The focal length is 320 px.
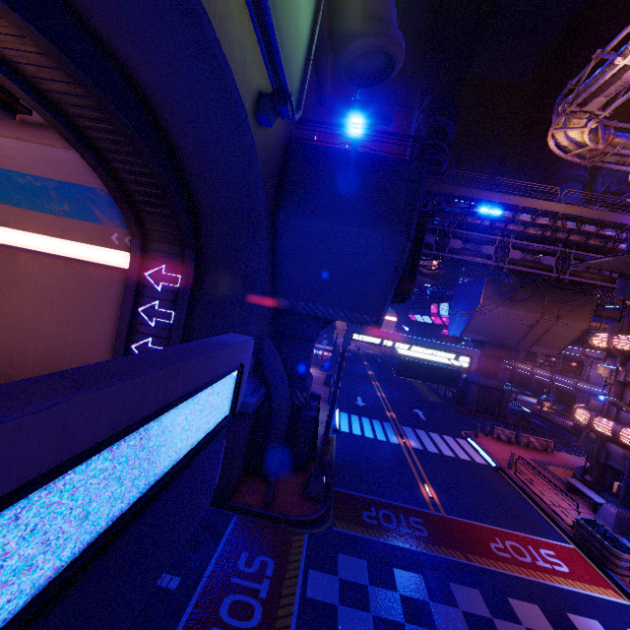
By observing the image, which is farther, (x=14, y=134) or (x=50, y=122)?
(x=14, y=134)

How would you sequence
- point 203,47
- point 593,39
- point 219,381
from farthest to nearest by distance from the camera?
1. point 593,39
2. point 203,47
3. point 219,381

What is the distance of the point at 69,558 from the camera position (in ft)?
4.56

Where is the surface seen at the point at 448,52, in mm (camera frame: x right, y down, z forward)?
(25631, -50411, 60531)

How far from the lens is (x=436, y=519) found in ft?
44.1

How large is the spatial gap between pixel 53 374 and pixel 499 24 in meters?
90.0

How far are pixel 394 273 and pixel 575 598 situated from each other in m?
12.6

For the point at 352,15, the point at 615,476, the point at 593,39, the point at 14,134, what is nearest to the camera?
the point at 14,134

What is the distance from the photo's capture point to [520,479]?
60.7 feet

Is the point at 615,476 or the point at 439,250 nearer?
the point at 615,476

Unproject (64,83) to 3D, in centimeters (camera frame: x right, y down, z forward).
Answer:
(-537, -497, 676)

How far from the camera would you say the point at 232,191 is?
9883mm

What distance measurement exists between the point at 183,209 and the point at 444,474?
60.7 ft

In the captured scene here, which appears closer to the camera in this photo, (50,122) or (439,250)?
(50,122)

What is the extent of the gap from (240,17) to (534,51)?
89.6 meters

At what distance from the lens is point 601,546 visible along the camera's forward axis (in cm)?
1253

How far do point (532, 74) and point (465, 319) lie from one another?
74.1 meters

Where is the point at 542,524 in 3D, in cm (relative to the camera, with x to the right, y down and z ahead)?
(1065, 977, 1472)

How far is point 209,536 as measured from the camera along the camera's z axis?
1007 centimetres

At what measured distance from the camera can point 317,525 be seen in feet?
38.1

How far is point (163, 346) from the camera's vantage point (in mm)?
12094

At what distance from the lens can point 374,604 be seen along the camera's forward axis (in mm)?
8867

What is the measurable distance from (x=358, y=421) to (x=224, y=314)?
1554 cm
